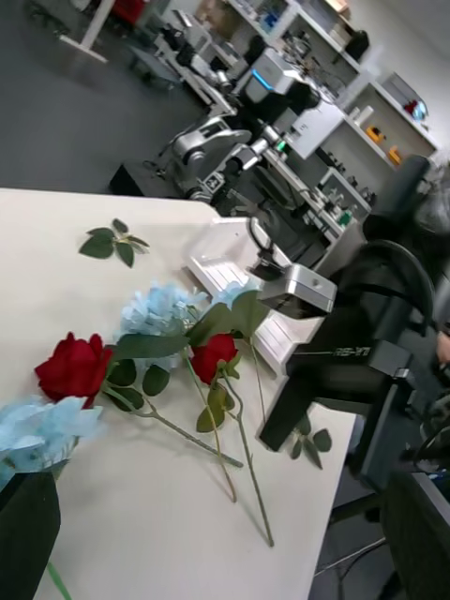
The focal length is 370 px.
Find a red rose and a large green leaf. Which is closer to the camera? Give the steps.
Red rose: pixel (70, 367), depth ~ 38.5 cm
Large green leaf: pixel (155, 380), depth ~ 47.6 cm
Comparison: 38.5 < 47.6
Answer: red rose
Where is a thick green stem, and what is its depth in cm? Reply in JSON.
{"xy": [241, 405], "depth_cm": 61.1}
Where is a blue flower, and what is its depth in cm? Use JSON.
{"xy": [35, 434], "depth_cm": 25.8}
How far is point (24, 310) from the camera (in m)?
0.46
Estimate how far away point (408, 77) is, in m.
4.88
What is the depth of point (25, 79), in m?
2.69
